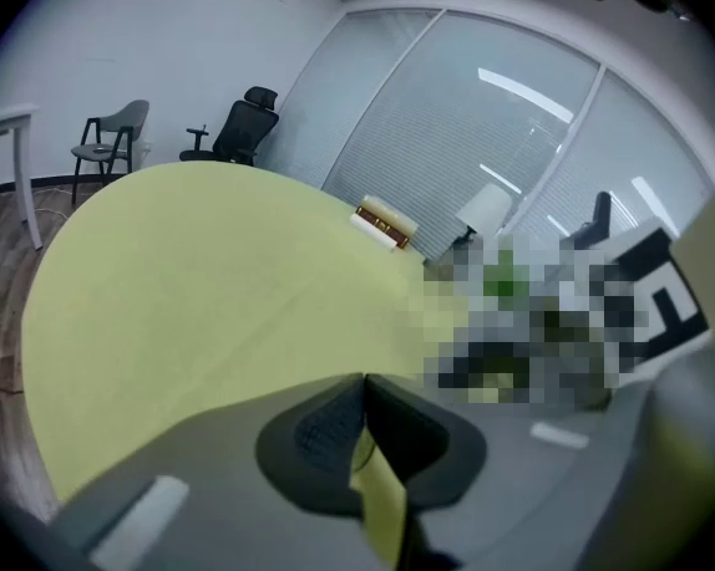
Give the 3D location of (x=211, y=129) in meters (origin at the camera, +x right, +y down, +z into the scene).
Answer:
(-1.405, -1.474, 1.190)

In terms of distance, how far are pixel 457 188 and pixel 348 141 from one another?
30.78 inches

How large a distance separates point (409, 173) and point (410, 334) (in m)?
0.951

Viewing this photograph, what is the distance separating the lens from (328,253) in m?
0.327

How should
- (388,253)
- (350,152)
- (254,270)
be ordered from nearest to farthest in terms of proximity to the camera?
1. (254,270)
2. (388,253)
3. (350,152)

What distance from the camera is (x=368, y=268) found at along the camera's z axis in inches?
14.58

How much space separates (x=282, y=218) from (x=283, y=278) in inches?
7.23

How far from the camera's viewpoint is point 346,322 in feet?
0.704

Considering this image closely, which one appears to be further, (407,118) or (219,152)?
(219,152)

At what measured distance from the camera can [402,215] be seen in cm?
69.4

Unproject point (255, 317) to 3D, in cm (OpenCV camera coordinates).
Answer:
(-9.1, 2.9, 15.5)

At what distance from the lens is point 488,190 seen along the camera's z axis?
1.651 ft

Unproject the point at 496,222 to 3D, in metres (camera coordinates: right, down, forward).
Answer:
(0.460, -0.208, 0.519)

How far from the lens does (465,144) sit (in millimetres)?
719

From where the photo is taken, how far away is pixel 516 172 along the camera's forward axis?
627 mm

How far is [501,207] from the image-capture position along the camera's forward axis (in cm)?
49.5

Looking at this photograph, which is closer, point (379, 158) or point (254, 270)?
point (254, 270)

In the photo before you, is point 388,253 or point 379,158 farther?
point 379,158

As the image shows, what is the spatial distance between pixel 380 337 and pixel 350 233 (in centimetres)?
33.4

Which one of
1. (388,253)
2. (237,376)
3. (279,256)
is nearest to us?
(237,376)

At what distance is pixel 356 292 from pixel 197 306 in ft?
0.649

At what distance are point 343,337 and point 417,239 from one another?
0.873 meters

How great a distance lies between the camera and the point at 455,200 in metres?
0.810
